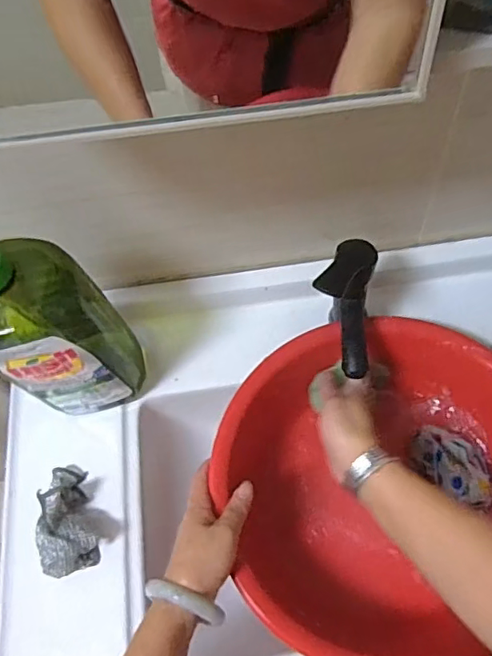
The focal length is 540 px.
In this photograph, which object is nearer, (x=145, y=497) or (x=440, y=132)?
(x=440, y=132)

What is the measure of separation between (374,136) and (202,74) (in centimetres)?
39.5

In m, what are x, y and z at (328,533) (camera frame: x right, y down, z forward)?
(0.096, 0.234, 0.587)

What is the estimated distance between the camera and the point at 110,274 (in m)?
0.64

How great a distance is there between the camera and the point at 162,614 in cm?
43.1

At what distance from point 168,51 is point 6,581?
28.93 inches

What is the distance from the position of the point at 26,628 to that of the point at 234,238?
0.47m

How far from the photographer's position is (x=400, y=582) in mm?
538

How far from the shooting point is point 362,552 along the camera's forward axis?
0.57 m

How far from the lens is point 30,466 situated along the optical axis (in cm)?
62.5

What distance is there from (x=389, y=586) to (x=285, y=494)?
0.497 feet

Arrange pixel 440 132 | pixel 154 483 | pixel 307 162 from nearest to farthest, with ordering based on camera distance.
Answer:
pixel 440 132 → pixel 307 162 → pixel 154 483

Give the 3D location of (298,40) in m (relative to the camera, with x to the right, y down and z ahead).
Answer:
(0.074, -0.372, 0.730)

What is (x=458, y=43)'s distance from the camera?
332 mm

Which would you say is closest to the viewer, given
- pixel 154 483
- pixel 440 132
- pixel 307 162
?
pixel 440 132

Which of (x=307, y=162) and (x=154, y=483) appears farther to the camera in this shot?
(x=154, y=483)

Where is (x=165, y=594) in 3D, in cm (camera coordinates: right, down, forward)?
(-6.4, 22.3, 44.4)

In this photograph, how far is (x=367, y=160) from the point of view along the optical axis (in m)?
0.54

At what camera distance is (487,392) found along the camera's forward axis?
577mm

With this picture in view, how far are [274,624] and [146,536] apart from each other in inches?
7.52

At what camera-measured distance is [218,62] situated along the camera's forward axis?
31.21 inches

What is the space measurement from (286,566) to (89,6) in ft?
2.20
